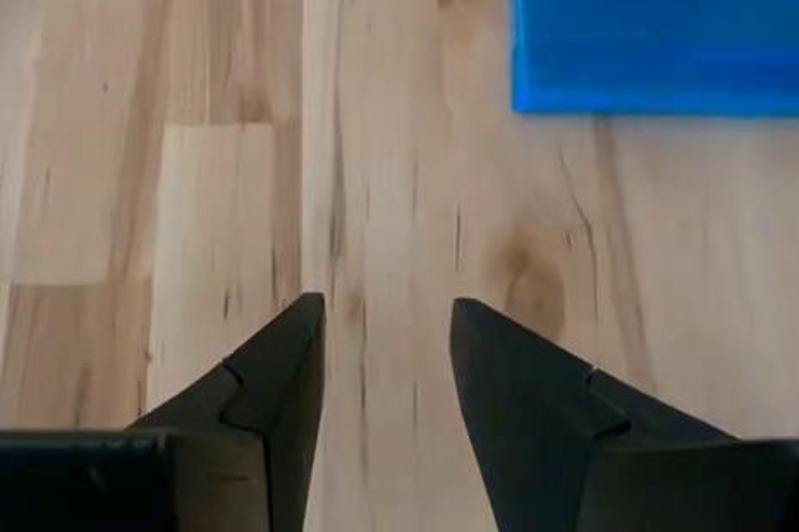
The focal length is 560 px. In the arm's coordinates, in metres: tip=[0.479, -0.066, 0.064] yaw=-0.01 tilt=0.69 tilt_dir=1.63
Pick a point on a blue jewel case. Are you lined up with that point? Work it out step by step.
Blue jewel case: pixel (703, 7)
Where the gripper would land if lowered vertically: (395, 354)
Error right in the picture ≈ 0.096 m
Error up in the picture ≈ 0.099 m
Picture right, in the arm's axes = (cos(yaw), sin(yaw)) = (cos(-0.01), sin(-0.01)) = (1.000, -0.010)
Picture up, in the arm's axes = (-sin(yaw), cos(yaw)) = (0.010, 1.000)
Move = error right × picture right + error up × picture up = 0.096 × (1.000, -0.010) + 0.099 × (0.010, 1.000) = (0.097, 0.098) m
New position = tip + move = (0.479, -0.066) + (0.097, 0.098) = (0.576, 0.032) m
Length of the move = √(0.097² + 0.098²) = 0.138 m
Lined up (within 0.02 m)? 0.138 ≥ 0.02, so no
